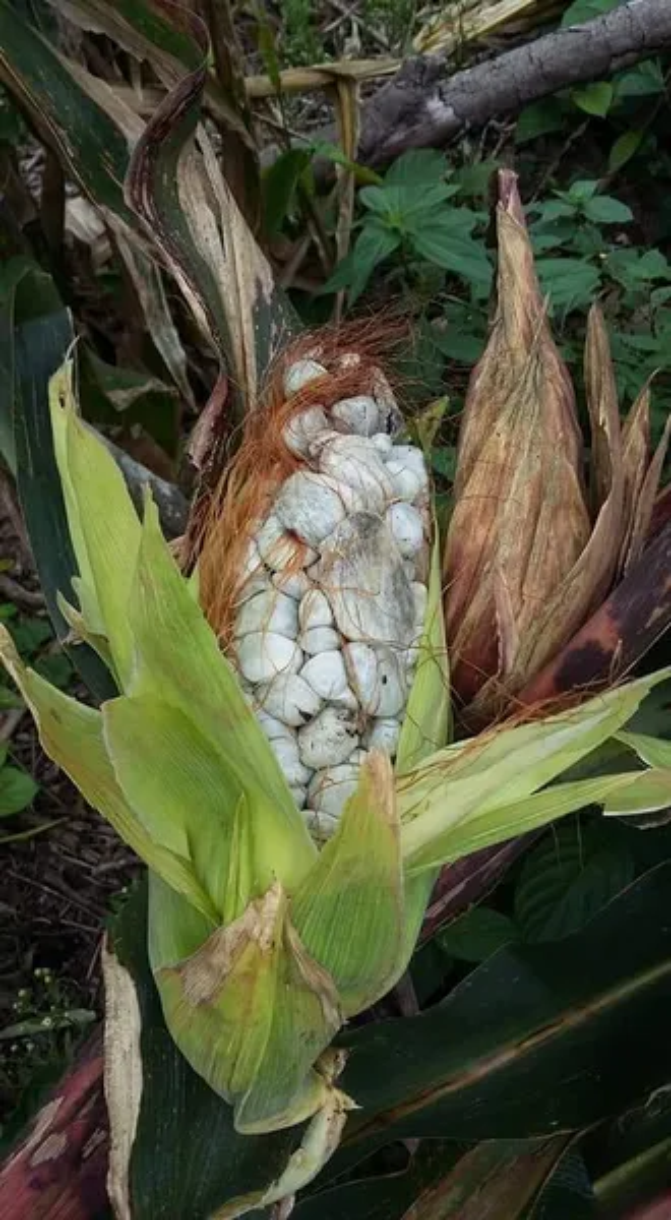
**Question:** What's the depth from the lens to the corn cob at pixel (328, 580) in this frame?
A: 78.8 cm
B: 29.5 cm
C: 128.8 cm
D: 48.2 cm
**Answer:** A

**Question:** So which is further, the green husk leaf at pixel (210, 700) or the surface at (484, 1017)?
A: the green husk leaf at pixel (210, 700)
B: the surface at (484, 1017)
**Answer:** B

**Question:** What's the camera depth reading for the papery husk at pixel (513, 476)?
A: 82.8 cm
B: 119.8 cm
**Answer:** A

